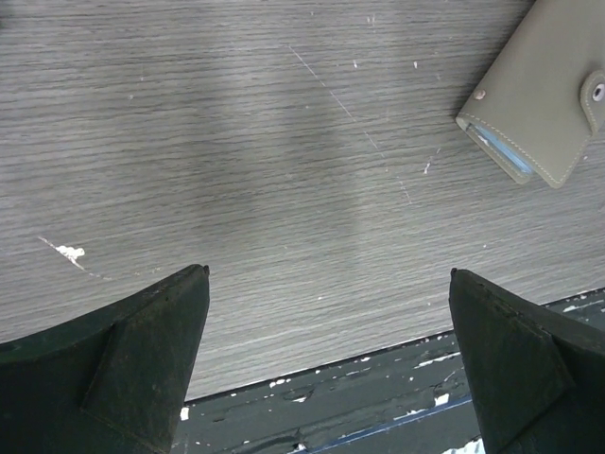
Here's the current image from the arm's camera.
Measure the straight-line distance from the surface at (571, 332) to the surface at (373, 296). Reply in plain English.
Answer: Best guess: 6.8 inches.
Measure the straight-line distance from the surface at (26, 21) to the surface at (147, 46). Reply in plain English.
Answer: Best guess: 1.8 inches.
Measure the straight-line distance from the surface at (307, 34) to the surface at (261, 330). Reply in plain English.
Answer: Best guess: 6.3 inches.
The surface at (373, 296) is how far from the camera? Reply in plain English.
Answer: Roughly 9.9 inches.
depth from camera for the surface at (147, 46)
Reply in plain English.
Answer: The depth is 7.2 inches.
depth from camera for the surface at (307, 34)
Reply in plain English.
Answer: 7.8 inches or so.
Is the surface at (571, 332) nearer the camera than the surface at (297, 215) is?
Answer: yes
